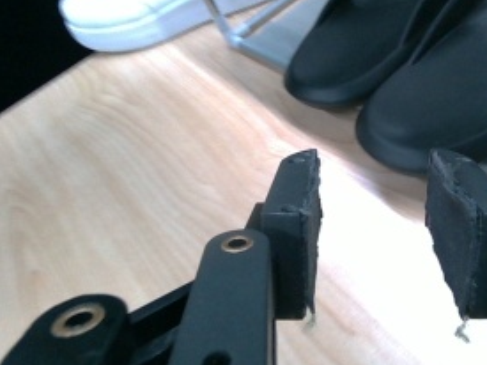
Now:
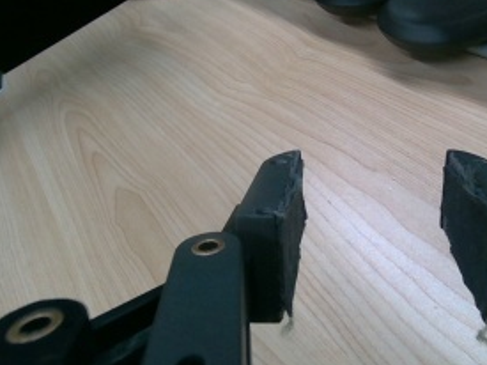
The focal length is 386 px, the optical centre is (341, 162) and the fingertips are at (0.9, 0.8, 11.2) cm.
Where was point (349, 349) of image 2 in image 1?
out of view
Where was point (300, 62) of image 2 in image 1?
[270, 161]
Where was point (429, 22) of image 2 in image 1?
[416, 143]
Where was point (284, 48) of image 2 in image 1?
[253, 139]
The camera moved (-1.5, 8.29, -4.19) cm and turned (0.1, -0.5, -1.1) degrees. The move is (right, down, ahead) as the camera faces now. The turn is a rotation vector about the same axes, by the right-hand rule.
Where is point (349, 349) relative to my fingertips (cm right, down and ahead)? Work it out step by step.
In image 1: out of view, so can't triangulate
Depth by eye ≈ 17.8 cm
Right of the camera = (x - centre x) · depth / focal length = (349 - 341) · 17.8 / 386 = 0.4 cm
Down from the camera = (y - centre y) · depth / focal length = (349 - 162) · 17.8 / 386 = 8.6 cm
Offset = (right, down, depth) - fingertips = (0.4, 8.6, 17.8) - (0.9, 0.8, 11.2) = (-0.5, 7.8, 6.6) cm
Between the fingers? no
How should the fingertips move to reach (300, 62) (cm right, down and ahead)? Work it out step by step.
In image 1: (270, 161)
Lens distortion: small
Without the rotation = (270, 161) rotated by (-0.1, 0.5, 1.1) degrees = (274, 160)
Parallax in y = 160 - 62 = 98 px
Pixels from centre = 160 - 162 = -2 px
Depth = (focal length · move down - pixels from centre · move ahead) / parallax = (386 · 8.29 - (-2) · (-4.19)) / 98 = (3199.94 - 8.38) / 98 = 3191.56 / 98 = 32.6 cm
Right of the camera = (x - centre x) · depth / focal length = (300 - 341) · 32.6 / 386 = -3.5 cm
Down from the camera = (y - centre y) · depth / focal length = (62 - 162) · 32.6 / 386 = -8.4 cm
Offset = (right, down, depth) - fingertips = (-3.5, -8.4, 32.6) - (0.9, 0.8, 11.2) = (-4.4, -9.2, 21.4) cm
Between the fingers? no
